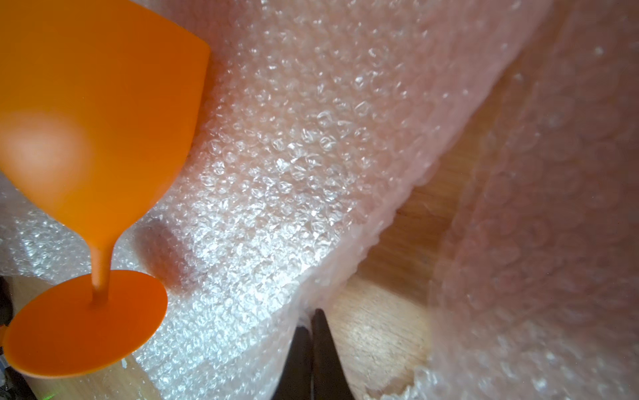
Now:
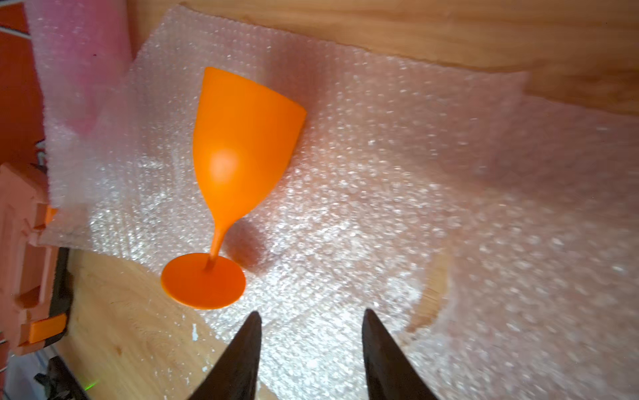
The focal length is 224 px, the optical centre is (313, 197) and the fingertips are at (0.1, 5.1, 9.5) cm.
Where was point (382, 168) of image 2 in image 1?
[342, 134]
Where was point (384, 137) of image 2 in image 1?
[342, 76]
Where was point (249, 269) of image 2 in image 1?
[173, 291]
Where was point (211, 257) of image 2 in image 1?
[97, 287]
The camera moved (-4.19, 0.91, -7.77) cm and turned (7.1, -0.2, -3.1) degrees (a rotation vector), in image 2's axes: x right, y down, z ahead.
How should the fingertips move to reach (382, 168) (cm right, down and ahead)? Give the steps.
Match in image 1: (342, 134)
Lens distortion: small
Without the rotation = (342, 134) rotated by (-7.1, 0.2, 3.1) degrees = (345, 165)
Parallax in x = 345 - 382 = -37 px
Pixels from centre = 345 - 313 = 32 px
Depth = (focal length * move right - pixels from centre * move ahead) / parallax = (224 * (-4.19) - 32 * (-7.77)) / (-37) = (-938.56 - (-248.64)) / (-37) = -689.92 / (-37) = 18.6 cm
Right of the camera: about 5.7 cm
Down from the camera: about -2.2 cm
From the fingertips = (right, down, depth) - fingertips = (5.7, -2.2, 18.6) - (0.1, 5.1, 9.5) = (5.6, -7.3, 9.1) cm
Would the fingertips close on that exact spot? no
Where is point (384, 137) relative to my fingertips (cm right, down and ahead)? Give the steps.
Match in image 1: (342, 76)
Lens distortion: small
Without the rotation = (342, 76) rotated by (-7.1, 0.2, 3.1) degrees = (347, 111)
Parallax in x = 347 - 384 = -37 px
Pixels from centre = 347 - 313 = 34 px
Depth = (focal length * move right - pixels from centre * move ahead) / parallax = (224 * (-4.19) - 34 * (-7.77)) / (-37) = (-938.56 - (-264.18)) / (-37) = -674.38 / (-37) = 18.2 cm
Right of the camera: about 5.8 cm
Down from the camera: about -4.5 cm
From the fingertips = (right, down, depth) - fingertips = (5.8, -4.5, 18.2) - (0.1, 5.1, 9.5) = (5.7, -9.6, 8.7) cm
Would the fingertips close on that exact spot? no
